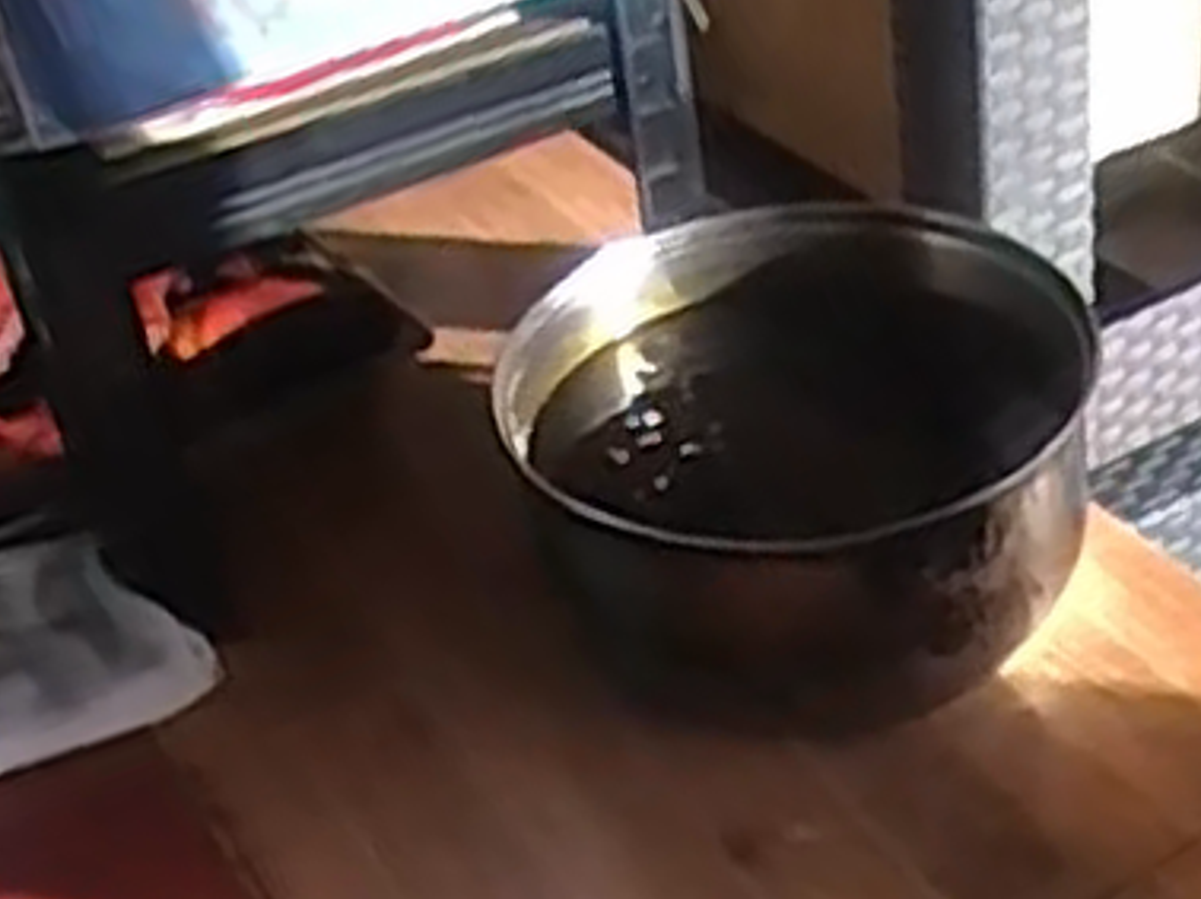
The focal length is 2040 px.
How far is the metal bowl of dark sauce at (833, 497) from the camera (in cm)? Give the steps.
Edges: (494, 436), (1087, 436)
True span ≈ 25.1 cm
Span in the image = 1087 - 494 = 593 px
Distance = focal length * true span / span in the image = 2040 * 25.1 / 593 = 86.3 cm
